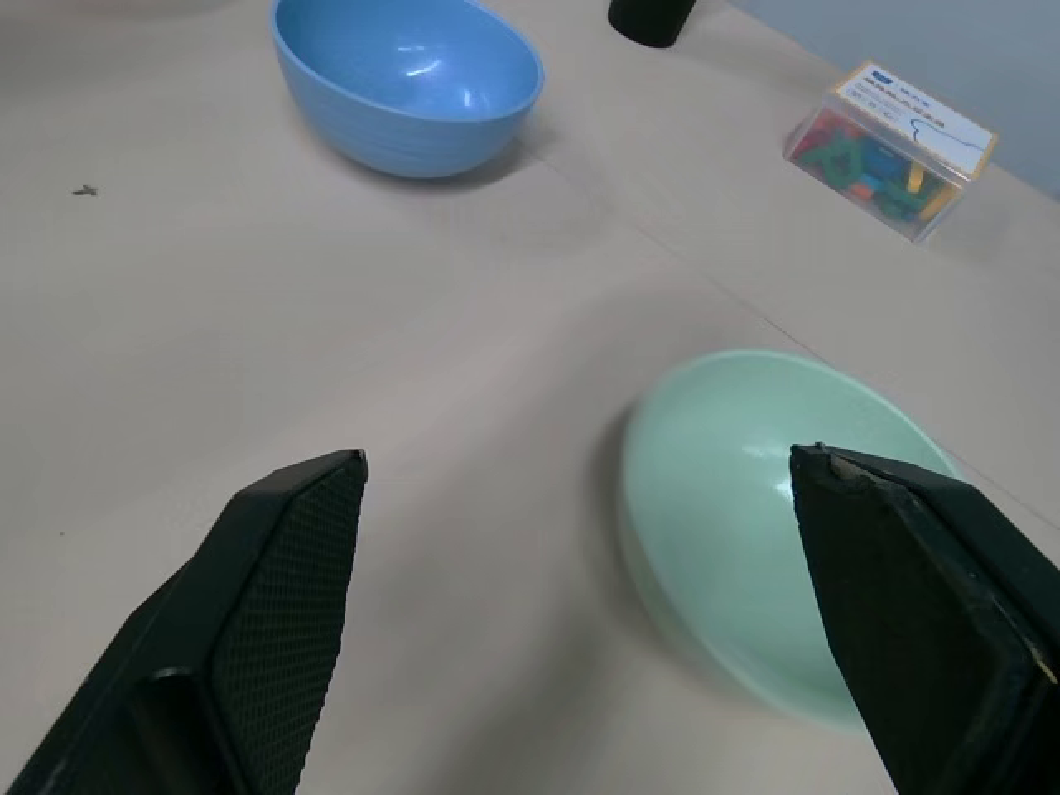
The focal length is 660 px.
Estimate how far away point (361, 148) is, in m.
0.303
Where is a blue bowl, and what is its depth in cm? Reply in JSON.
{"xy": [418, 86], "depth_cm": 36.8}
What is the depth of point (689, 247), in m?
0.386
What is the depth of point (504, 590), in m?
0.227
